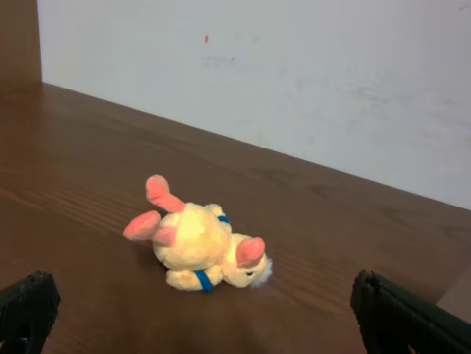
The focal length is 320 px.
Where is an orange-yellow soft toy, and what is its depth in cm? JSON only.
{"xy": [207, 256], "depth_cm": 28.2}
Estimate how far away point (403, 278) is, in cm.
37.4
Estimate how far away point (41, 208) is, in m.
0.359
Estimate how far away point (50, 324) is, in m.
0.093
